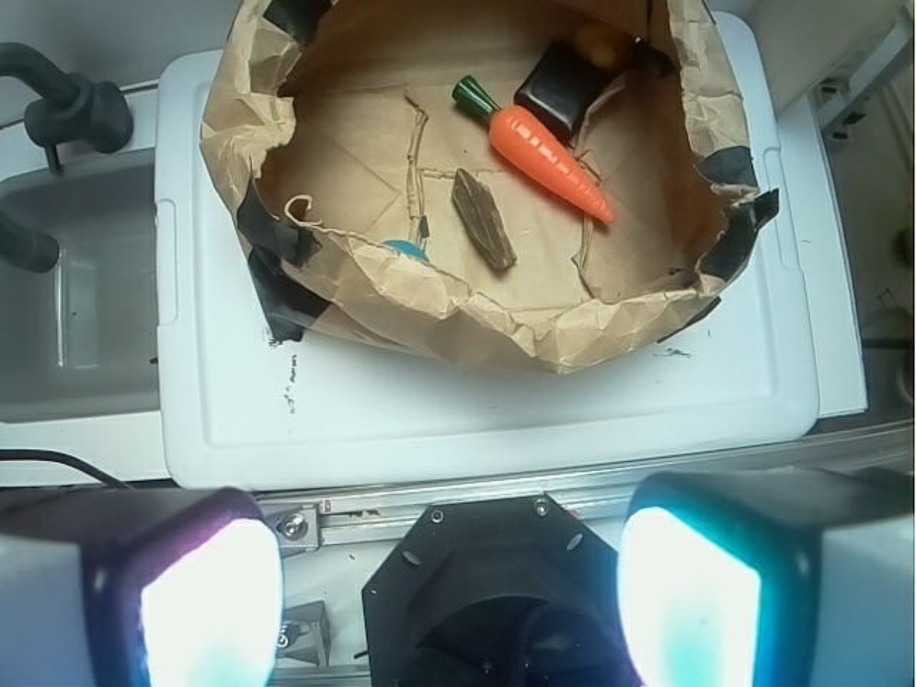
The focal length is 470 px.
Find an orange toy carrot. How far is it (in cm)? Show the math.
Pixel: (553, 161)
Edge pixels: (462, 80), (606, 224)
Size in the image = √((606 − 462)² + (224 − 80)²) = 204 px
Real size ≈ 12.8 cm
Distance from the camera = focal length × real size ÷ size in the image = 470 × 12.8 ÷ 204 = 29.5 cm
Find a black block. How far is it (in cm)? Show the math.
Pixel: (561, 88)
Edge pixels: (532, 69), (588, 107)
Size in the image = √((588 − 532)² + (107 − 69)²) = 68 px
Real size ≈ 4.2 cm
Distance from the camera = focal length × real size ÷ size in the image = 470 × 4.2 ÷ 68 = 29.0 cm
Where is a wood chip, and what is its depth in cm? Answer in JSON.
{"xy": [481, 218], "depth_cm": 29.0}
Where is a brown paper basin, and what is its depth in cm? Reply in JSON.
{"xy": [431, 294], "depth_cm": 18.9}
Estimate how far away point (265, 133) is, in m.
0.200
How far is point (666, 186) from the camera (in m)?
0.293
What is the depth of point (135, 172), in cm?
32.8
